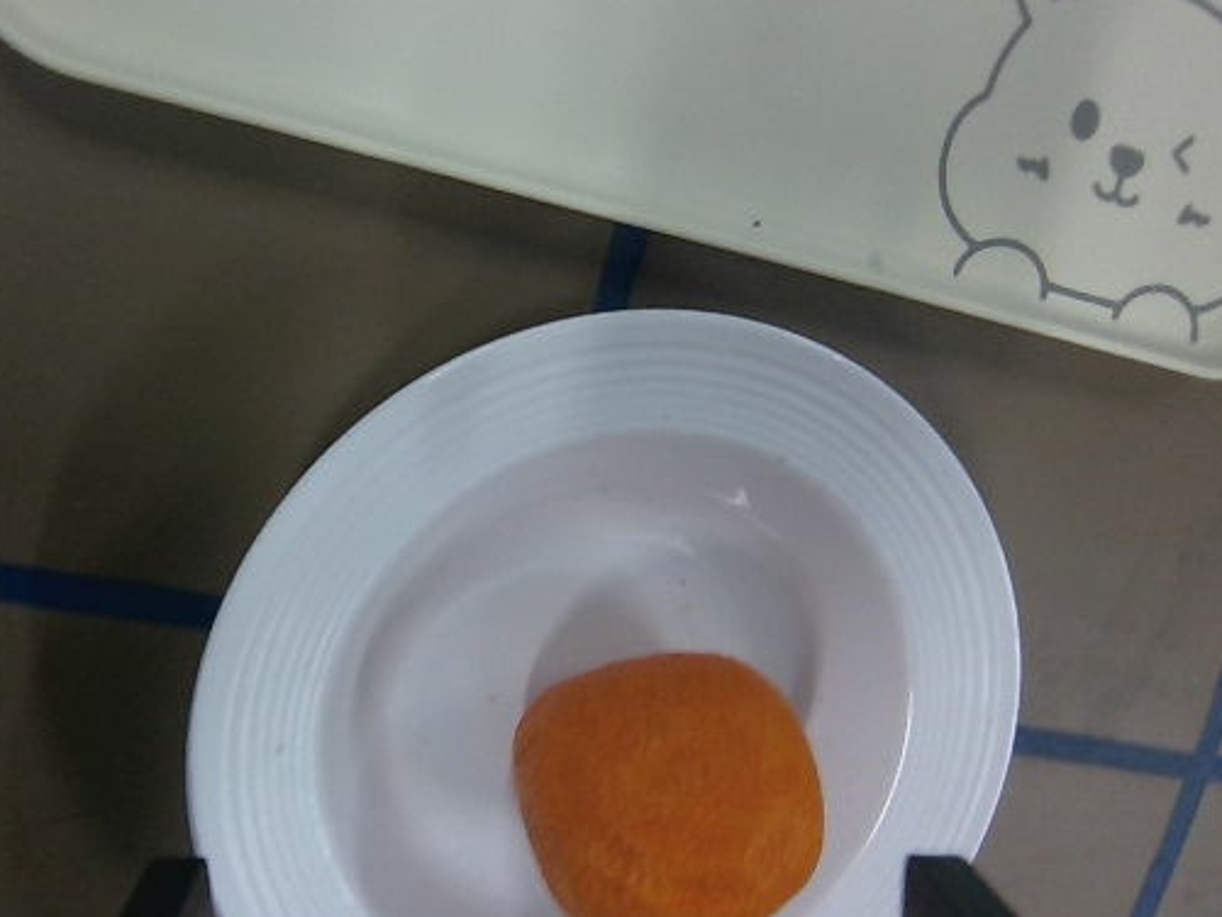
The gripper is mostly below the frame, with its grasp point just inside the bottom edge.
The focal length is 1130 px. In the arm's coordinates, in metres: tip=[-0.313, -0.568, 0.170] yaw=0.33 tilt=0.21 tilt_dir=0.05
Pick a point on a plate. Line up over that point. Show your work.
Plate: at (601, 488)
Going straight down, the gripper lands at: (407, 628)
Error right in the picture ≈ 0.050 m
Error up in the picture ≈ 0.032 m
Picture right, in the arm's axes = (cos(yaw), sin(yaw)) = (cos(0.33), sin(0.33)) = (0.946, 0.324)
Picture up, in the arm's axes = (-sin(yaw), cos(yaw)) = (-0.324, 0.946)
Move = error right × picture right + error up × picture up = 0.050 × (0.946, 0.324) + 0.032 × (-0.324, 0.946) = (0.037, 0.046) m
Target = tip + move = (-0.313, -0.568) + (0.037, 0.046) = (-0.276, -0.522) m
Distance to move = √(0.037² + 0.046²) = 0.059 m
Lined up to begin with (within 0.02 m)? 0.059 ≥ 0.02, so no
